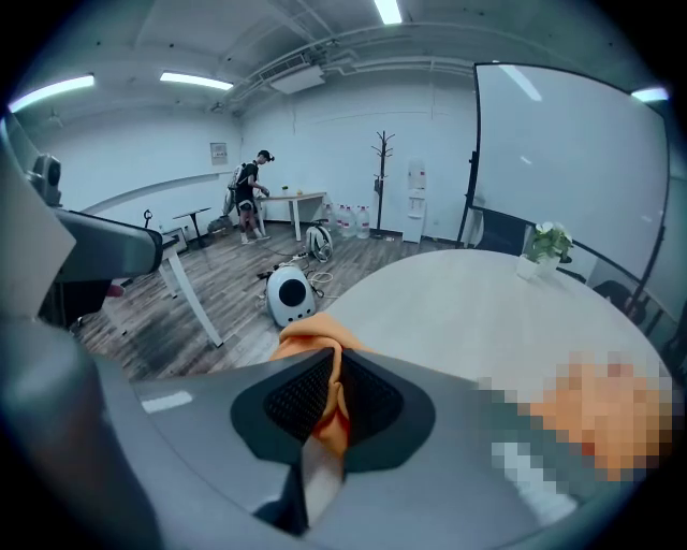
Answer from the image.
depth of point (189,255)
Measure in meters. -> 2.29 m
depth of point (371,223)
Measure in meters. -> 2.82 m
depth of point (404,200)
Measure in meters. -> 2.42 m
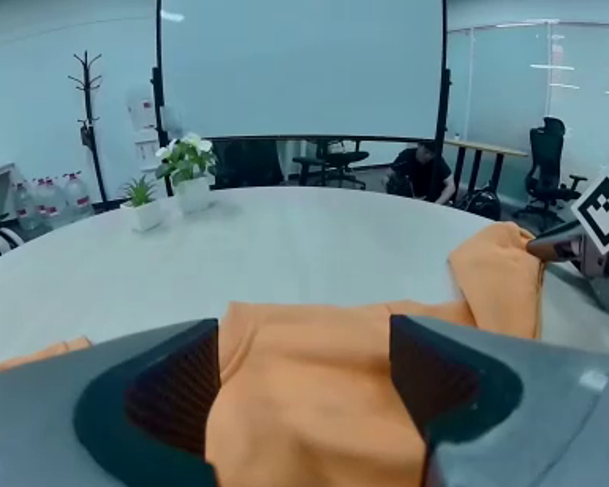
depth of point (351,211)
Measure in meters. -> 0.45 m
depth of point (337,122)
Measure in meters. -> 0.86 m
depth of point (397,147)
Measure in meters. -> 3.73 m
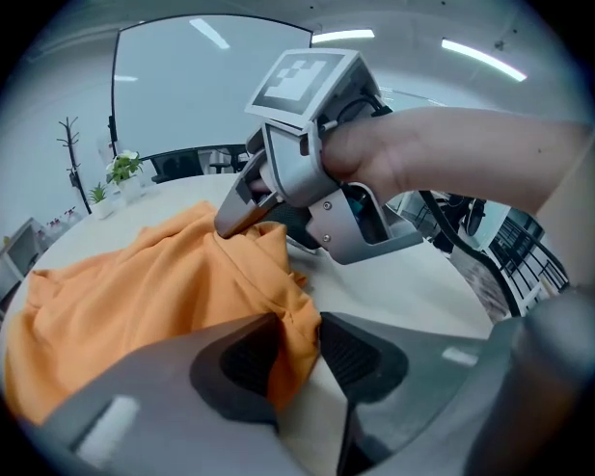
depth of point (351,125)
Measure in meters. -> 0.08 m
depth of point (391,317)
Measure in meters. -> 0.12 m
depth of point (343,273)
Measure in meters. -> 0.17 m
